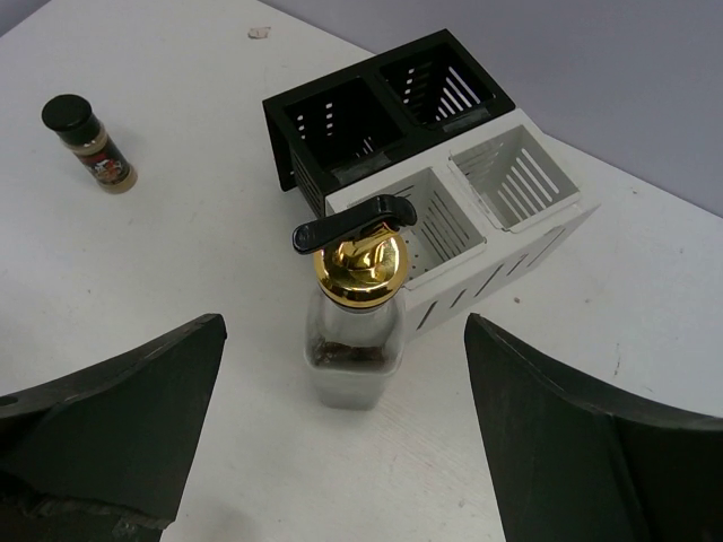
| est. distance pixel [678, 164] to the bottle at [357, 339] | 46.3 cm |
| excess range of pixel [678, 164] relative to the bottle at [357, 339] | 26.4 cm |
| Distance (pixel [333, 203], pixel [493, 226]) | 12.0 cm |
